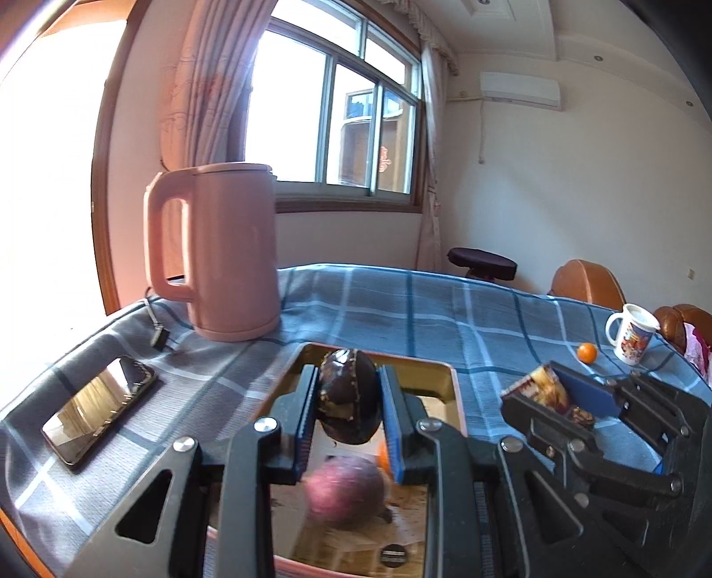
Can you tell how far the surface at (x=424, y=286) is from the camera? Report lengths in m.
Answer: I'd estimate 0.445 metres.
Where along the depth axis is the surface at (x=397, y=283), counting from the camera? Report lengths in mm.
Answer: Depth: 448 millimetres.
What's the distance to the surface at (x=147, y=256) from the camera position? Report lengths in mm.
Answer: I'd estimate 254 millimetres.
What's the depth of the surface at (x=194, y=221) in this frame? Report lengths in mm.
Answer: Approximately 278 millimetres.
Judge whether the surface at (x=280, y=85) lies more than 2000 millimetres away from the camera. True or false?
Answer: False
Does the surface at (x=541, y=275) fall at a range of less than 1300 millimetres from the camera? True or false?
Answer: False
